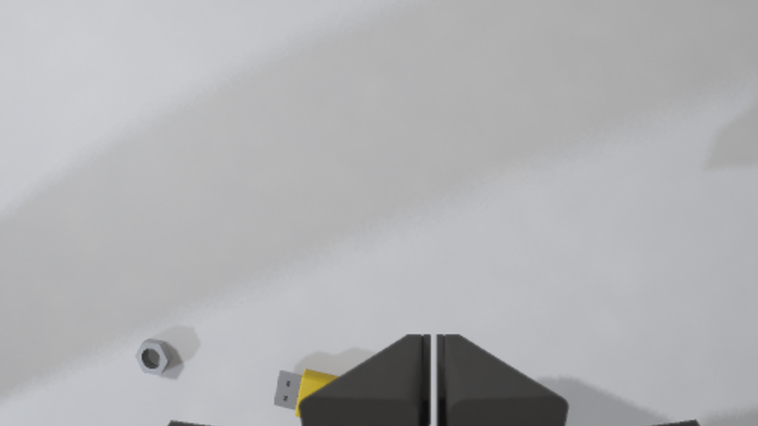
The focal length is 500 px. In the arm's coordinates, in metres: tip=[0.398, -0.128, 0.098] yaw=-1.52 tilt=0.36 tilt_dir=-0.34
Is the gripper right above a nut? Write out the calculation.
Nut: pixel (145, 359)
Going straight down, the gripper lands at: (408, 313)
Offset right in the picture ≈ -0.106 m
Offset up in the picture ≈ -0.020 m
Picture right, in the arm's axes = (cos(yaw), sin(yaw)) = (cos(-1.52), sin(-1.52)) = (0.051, -0.999)
Picture up, in the arm's axes = (-sin(yaw), cos(yaw)) = (0.999, 0.051)
Move = offset right * picture right + offset up * picture up = -0.106 * (0.051, -0.999) + (-0.020) * (0.999, 0.051) = (-0.025, 0.105) m
Target = tip + move = (0.398, -0.128) + (-0.025, 0.105) = (0.373, -0.023) m
Distance to move = sqrt((-0.025)^2 + 0.105^2) = 0.108 m
Lined up (within 0.02 m)? 0.108 >= 0.02, so no
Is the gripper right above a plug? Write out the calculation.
Plug: pixel (299, 387)
Going straight down, the gripper lands at: (408, 313)
Offset right in the picture ≈ -0.042 m
Offset up in the picture ≈ -0.027 m
Picture right, in the arm's axes = (cos(yaw), sin(yaw)) = (cos(-1.52), sin(-1.52)) = (0.051, -0.999)
Picture up, in the arm's axes = (-sin(yaw), cos(yaw)) = (0.999, 0.051)
Move = offset right * picture right + offset up * picture up = -0.042 * (0.051, -0.999) + (-0.027) * (0.999, 0.051) = (-0.029, 0.041) m
Target = tip + move = (0.398, -0.128) + (-0.029, 0.041) = (0.369, -0.087) m
Distance to move = sqrt((-0.029)^2 + 0.041^2) = 0.050 m
Lined up (within 0.02 m)? 0.050 >= 0.02, so no
